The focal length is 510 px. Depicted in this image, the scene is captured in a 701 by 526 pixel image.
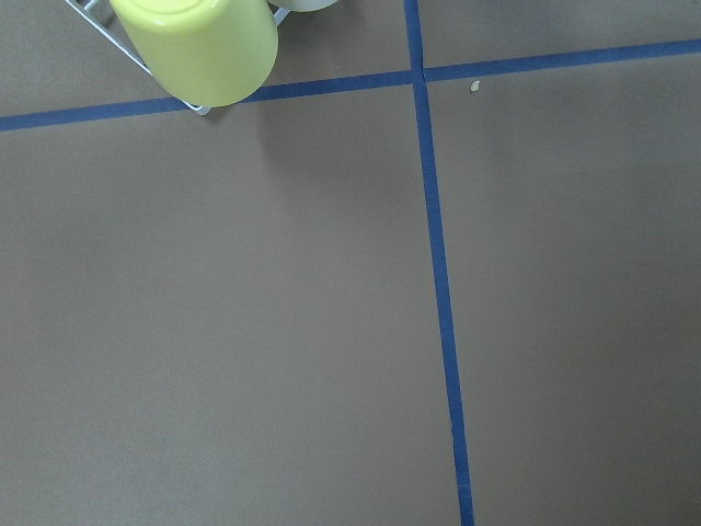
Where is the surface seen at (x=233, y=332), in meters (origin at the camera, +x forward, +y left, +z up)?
(0.371, 0.085, -0.048)

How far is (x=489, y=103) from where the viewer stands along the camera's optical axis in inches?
14.43

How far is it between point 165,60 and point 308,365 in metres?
0.223

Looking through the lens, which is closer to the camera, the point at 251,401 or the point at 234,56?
the point at 234,56

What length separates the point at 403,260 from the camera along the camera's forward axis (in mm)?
370

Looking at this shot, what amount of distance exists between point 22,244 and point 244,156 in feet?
0.568

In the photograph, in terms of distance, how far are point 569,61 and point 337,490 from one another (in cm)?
35.4

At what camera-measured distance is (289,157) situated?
36.7 cm

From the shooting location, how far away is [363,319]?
14.61 inches

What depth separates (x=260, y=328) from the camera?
1.216 feet

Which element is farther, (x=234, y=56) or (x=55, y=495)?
(x=55, y=495)

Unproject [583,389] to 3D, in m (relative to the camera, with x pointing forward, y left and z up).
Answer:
(0.374, -0.171, -0.091)

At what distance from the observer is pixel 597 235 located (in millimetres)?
370

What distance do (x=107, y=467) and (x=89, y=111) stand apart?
259 mm

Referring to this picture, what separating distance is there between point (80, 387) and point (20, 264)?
9.9 centimetres

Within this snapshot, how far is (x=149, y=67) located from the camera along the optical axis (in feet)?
0.846

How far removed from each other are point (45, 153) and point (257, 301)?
0.185m

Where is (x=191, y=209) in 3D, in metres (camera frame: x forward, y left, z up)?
(0.367, 0.115, 0.040)

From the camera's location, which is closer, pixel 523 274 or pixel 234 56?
pixel 234 56

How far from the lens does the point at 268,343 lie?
37.1 centimetres

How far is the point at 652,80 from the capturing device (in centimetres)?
36.7
